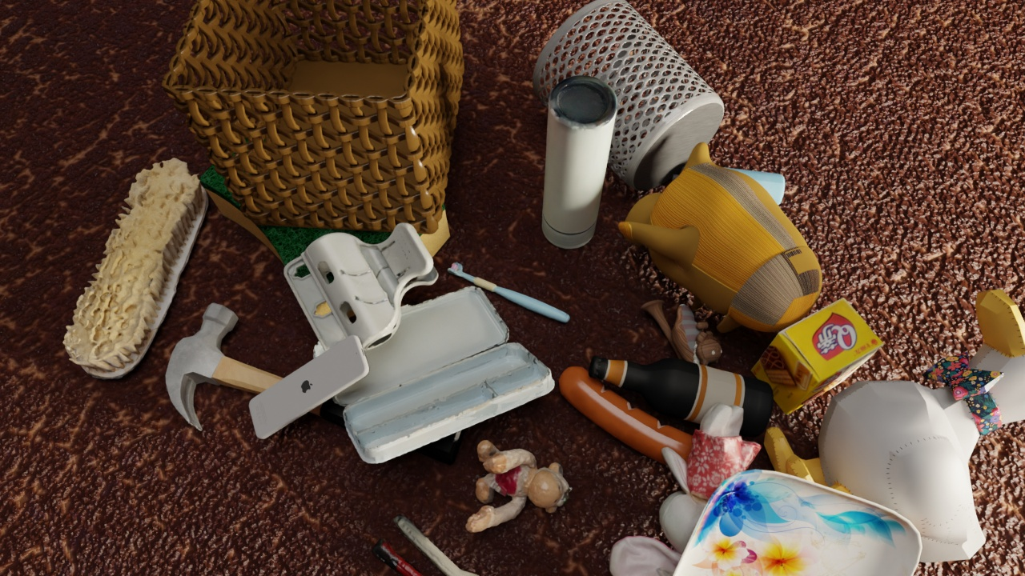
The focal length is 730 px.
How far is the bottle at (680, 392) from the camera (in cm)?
75.0
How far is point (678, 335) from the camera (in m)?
0.778
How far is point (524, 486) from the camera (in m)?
0.685
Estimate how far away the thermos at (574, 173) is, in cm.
79.0
